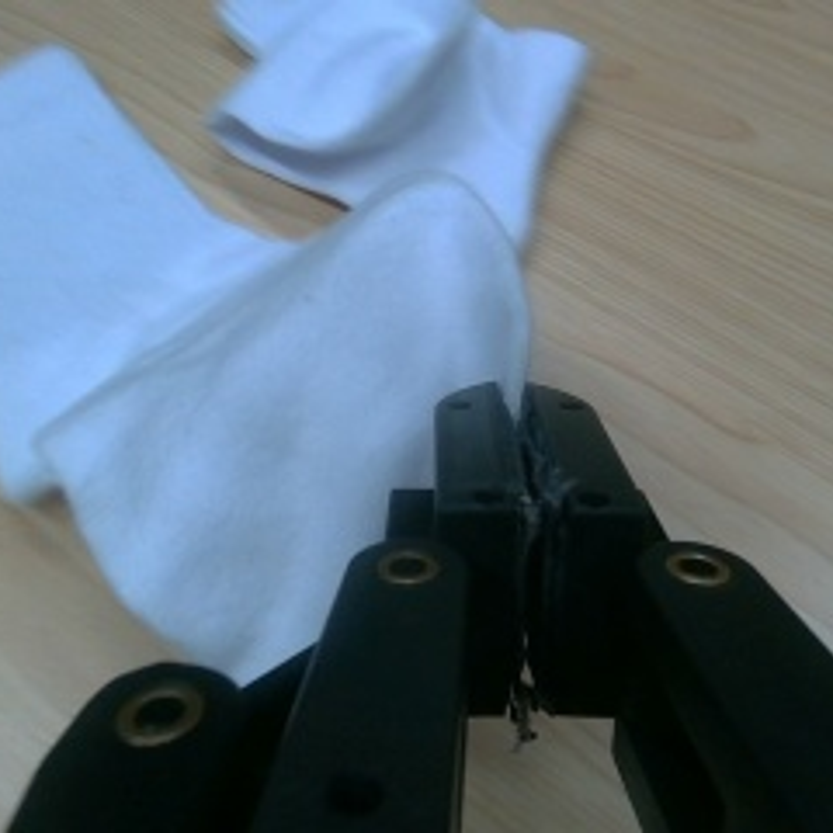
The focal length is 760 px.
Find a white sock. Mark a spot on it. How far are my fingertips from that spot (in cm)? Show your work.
Where the fingertips would meet: at (492, 459), depth: about 11.2 cm
White sock: at (390, 91), depth: about 20.7 cm
Ahead = object depth - fingertip depth = 20.7 - 11.2 = 9.5 cm
Right of the fingertips: about -2.0 cm
Down from the fingertips: about -9.5 cm
Distance = sqrt(ahead^2 + right^2 + down^2) = sqrt(9.5^2 + (-2.0)^2 + (-9.5)^2) = 13.6 cm
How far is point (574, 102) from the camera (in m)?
0.235
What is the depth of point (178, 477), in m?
0.154
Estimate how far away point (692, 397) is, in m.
0.187
